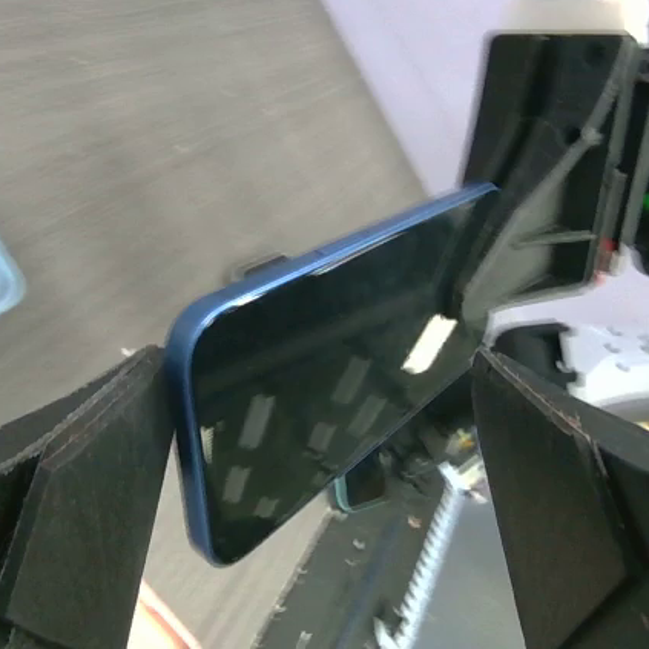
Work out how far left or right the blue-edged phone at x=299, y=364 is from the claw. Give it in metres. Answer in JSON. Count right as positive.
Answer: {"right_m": -0.006}
